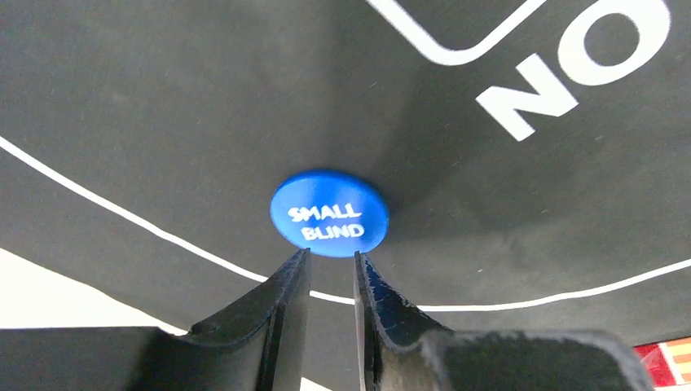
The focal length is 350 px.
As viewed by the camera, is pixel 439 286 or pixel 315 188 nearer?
pixel 315 188

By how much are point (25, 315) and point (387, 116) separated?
0.375 meters

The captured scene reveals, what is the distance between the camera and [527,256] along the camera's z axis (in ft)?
0.485

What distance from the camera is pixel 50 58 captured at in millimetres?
114

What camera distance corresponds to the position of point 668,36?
83 mm

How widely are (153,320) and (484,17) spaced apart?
29.1 cm

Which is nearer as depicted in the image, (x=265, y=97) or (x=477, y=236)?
(x=265, y=97)

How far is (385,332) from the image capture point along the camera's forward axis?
6.8 centimetres

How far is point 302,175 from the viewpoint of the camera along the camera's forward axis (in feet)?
0.435

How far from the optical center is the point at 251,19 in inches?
3.76

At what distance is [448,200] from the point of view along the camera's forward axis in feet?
0.433

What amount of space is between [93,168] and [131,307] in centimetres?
14.9

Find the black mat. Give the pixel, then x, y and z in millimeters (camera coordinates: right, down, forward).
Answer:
(163, 97), at (-64, -34, 119)

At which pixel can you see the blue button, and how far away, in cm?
(329, 211), 14.1 cm

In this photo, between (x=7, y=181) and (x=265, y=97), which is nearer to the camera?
(x=265, y=97)

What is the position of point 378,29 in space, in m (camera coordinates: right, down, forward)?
(0.007, -0.045, 0.092)

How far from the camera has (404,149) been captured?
0.118m

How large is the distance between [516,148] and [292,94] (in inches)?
2.87

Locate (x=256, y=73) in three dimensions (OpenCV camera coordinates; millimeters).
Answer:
(-29, -38, 107)
